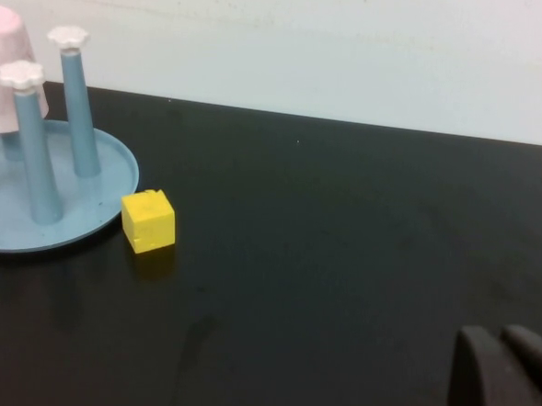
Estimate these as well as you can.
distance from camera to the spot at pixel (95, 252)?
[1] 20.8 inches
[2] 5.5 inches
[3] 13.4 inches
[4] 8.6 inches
3
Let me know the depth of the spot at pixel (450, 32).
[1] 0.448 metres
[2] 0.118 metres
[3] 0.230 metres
1
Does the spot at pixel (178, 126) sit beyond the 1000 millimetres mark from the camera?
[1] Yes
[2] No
2
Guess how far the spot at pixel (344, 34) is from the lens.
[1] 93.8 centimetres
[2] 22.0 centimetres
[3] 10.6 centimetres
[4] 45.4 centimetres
4
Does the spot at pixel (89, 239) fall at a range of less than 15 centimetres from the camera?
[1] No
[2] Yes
1
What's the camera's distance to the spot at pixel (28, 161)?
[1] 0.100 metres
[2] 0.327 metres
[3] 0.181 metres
2
